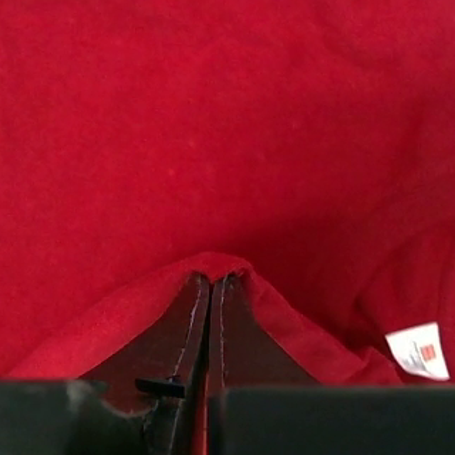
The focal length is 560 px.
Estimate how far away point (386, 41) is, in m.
0.221
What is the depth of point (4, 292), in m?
0.274
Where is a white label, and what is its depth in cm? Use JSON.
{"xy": [415, 346], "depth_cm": 25.2}
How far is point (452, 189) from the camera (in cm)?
23.0
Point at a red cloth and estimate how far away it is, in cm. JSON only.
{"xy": [71, 93], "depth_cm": 24.4}
